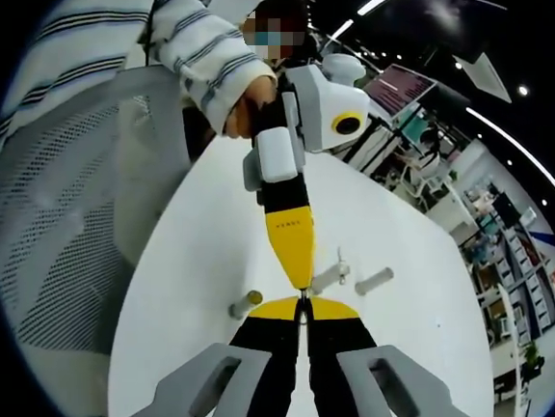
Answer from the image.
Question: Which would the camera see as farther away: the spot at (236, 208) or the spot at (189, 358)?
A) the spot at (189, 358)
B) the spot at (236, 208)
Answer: B

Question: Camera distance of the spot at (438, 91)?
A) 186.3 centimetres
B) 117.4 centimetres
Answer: B

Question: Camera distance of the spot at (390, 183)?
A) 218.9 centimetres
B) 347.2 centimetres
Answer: A

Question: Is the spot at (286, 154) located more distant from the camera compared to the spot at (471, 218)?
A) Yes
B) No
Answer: B

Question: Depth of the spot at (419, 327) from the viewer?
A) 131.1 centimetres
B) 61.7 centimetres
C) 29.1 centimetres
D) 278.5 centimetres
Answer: C

